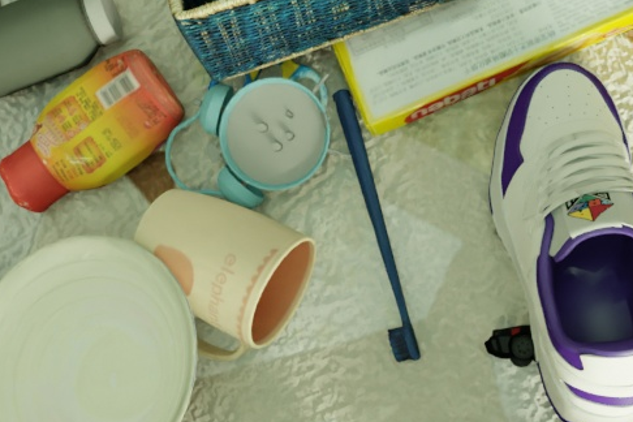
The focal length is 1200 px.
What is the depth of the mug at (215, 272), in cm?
80.2
